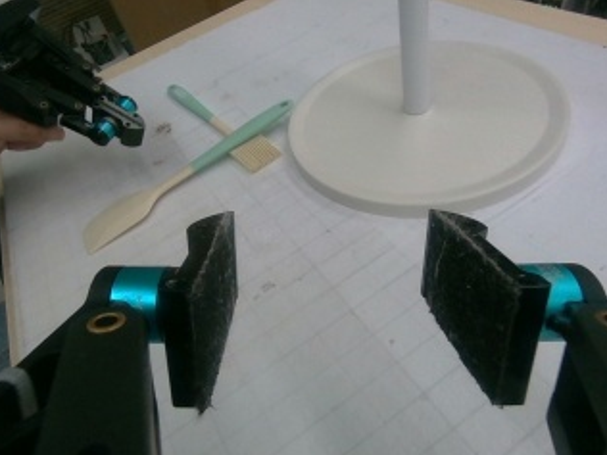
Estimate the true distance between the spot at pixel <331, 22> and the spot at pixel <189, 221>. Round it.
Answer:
Estimated: 32 cm.
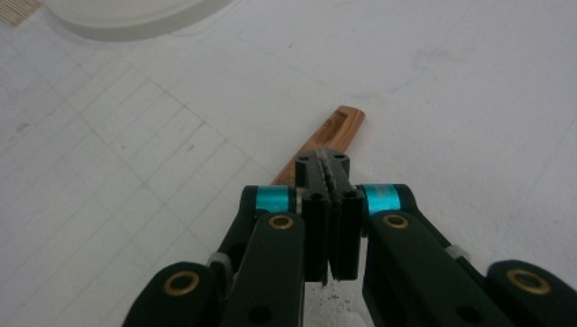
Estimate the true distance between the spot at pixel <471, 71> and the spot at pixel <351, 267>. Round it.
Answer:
Estimated: 14 cm.
